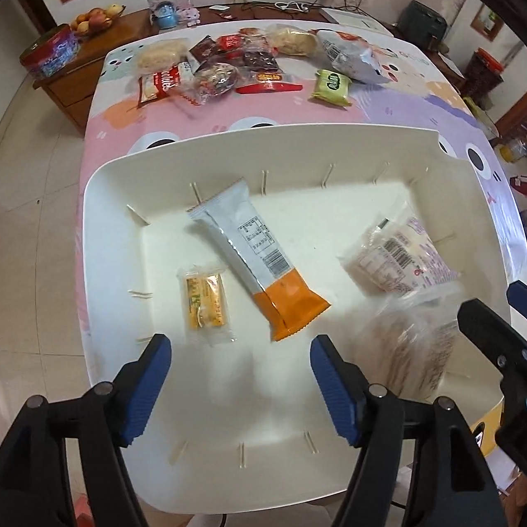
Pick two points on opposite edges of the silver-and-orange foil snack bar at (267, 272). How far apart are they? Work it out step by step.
Physical span ≈ 12.9 cm
Opposite edges: (215, 195), (304, 326)
Span in the image = √((304 − 215)² + (326 − 195)²) = 158 px
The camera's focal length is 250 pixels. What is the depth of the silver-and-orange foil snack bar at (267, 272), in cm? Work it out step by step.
Depth = focal length × physical span / span in the image = 250 × 12.9 / 158 = 20.4 cm
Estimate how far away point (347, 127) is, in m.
0.147
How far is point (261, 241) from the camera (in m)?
0.200
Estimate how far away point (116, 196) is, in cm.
17.1
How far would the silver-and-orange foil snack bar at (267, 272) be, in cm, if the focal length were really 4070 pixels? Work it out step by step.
Depth = focal length × physical span / span in the image = 4070 × 12.9 / 158 = 332.3 cm
